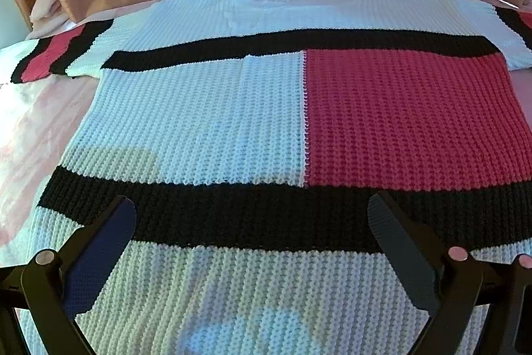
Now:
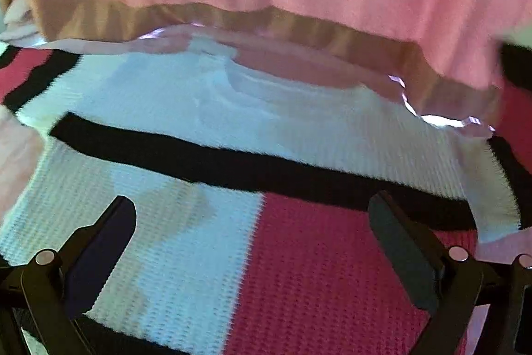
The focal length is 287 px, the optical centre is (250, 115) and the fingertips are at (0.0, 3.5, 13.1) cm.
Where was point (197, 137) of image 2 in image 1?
[236, 32]
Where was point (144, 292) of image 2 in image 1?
[218, 141]
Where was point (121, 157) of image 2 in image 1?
[174, 62]
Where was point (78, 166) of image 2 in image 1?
[135, 80]
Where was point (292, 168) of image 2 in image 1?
[323, 33]
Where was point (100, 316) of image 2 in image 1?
[178, 178]
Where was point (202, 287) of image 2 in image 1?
[271, 121]
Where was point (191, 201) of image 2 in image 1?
[244, 68]
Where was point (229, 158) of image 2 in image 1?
[267, 38]
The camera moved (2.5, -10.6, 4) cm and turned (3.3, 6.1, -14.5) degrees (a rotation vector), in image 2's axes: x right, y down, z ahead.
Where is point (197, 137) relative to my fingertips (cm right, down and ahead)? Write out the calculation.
Same point in image 1: (236, 32)
Lens distortion: small
With the camera's turn undone = (236, 32) rotated by (-3.3, -6.1, 14.5) degrees = (225, 44)
Disparity in y = 44 - 137 = -93 px
Pixels from centre = 44 - 115 = -71 px
Depth = (focal length * move down - pixels from centre * move ahead) / disparity = (287 * (-10.6) - (-71) * 4) / (-93) = (-3042.2 - (-284)) / (-93) = -2758.2 / (-93) = 29.7 cm
Right of the camera = (x - centre x) * depth / focal length = (197 - 250) * 29.7 / 287 = -5.5 cm
Down from the camera = (y - centre y) * depth / focal length = (137 - 115) * 29.7 / 287 = 2.3 cm
From the fingertips = (right, down, depth) - fingertips = (-5.5, 2.3, 29.7) - (0.0, 3.5, 13.1) = (-5.5, -1.2, 16.6) cm
If I closed now, would that point be between the fingertips? no
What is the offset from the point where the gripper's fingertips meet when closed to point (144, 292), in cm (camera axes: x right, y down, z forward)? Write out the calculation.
Same point in image 1: (218, 141)
Lens distortion: too large to triangulate
Depth by eye: about 16.8 cm
Right of the camera: about -7.7 cm
Down from the camera: about 12.8 cm
From the fingertips = (right, down, depth) - fingertips = (-7.7, 12.8, 16.8) - (0.0, 3.5, 13.1) = (-7.7, 9.3, 3.7) cm
If I closed now, would that point be between the fingertips? no
